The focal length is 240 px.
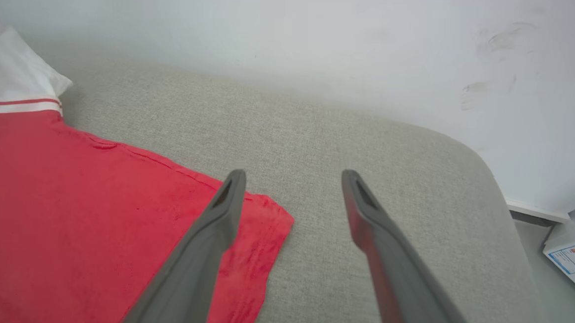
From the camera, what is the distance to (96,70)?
350 mm

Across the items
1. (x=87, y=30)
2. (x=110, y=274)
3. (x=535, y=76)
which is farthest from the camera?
(x=87, y=30)

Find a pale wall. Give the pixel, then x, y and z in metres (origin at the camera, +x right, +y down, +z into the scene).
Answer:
(321, 46), at (0.064, -0.220, 0.460)

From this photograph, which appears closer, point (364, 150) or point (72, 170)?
point (72, 170)

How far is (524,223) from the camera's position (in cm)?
71.9

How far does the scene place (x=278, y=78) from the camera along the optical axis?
529mm

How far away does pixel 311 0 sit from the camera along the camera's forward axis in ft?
1.34

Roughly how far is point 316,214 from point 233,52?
0.41m

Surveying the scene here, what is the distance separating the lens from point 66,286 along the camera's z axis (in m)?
0.18

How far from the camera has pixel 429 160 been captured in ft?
1.09

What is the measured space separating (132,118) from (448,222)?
0.39 meters

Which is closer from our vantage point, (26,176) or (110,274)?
(110,274)

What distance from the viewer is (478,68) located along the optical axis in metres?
0.42

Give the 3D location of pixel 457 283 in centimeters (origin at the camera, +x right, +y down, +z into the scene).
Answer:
(16.9, 12.1, 23.2)

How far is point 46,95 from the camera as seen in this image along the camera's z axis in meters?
0.27

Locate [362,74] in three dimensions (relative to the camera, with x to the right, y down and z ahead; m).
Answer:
(0.150, -0.175, 0.482)

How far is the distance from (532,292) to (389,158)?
0.693 ft

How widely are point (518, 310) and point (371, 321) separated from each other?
166mm
